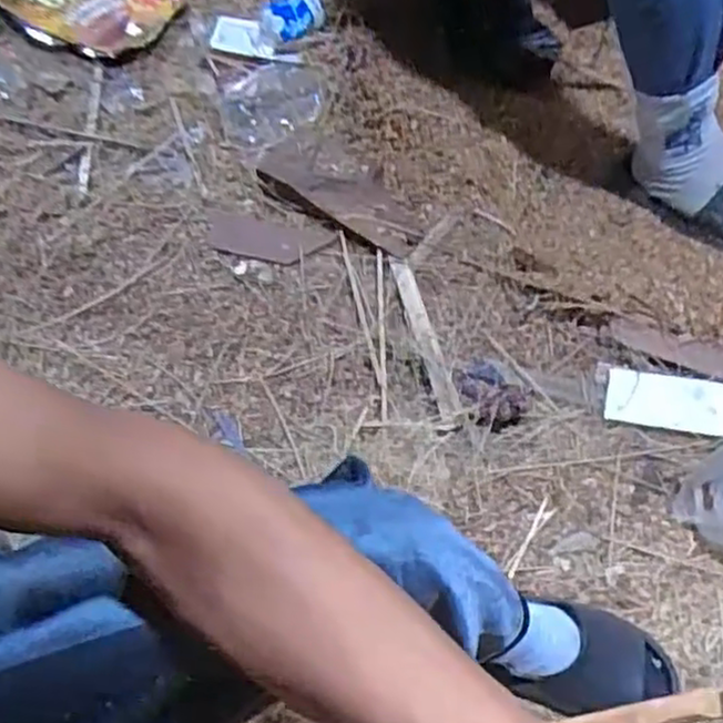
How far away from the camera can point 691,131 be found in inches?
38.04

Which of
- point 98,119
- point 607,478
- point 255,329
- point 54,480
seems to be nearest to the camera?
point 54,480

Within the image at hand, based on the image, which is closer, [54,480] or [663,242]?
[54,480]

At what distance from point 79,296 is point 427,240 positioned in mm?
424

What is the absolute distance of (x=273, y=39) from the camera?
3.716 ft

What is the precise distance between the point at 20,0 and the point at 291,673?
1122mm

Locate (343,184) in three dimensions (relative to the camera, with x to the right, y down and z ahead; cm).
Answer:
(-2.2, -22.6, 105.3)

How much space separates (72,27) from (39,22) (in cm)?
4.2

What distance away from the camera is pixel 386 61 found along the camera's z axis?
3.680 feet

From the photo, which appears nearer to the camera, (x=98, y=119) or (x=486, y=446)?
(x=486, y=446)

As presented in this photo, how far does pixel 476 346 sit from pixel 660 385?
0.730ft

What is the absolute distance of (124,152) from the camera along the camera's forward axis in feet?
3.463

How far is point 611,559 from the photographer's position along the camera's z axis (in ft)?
2.708

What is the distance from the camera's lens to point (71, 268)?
0.986m

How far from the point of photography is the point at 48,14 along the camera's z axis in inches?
44.81

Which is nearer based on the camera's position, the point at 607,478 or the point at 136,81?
the point at 607,478

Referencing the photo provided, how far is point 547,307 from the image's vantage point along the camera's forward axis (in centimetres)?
96.9

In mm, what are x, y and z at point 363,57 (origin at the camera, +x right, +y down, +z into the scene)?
(4, -411, 1121)

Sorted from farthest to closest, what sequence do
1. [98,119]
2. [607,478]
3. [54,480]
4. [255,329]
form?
[98,119] > [255,329] > [607,478] > [54,480]

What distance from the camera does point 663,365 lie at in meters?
0.934

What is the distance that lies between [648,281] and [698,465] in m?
0.240

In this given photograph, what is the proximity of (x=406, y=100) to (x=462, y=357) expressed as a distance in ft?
1.280

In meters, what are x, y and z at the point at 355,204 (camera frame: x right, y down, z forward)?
(-0.006, -0.199, 1.043)
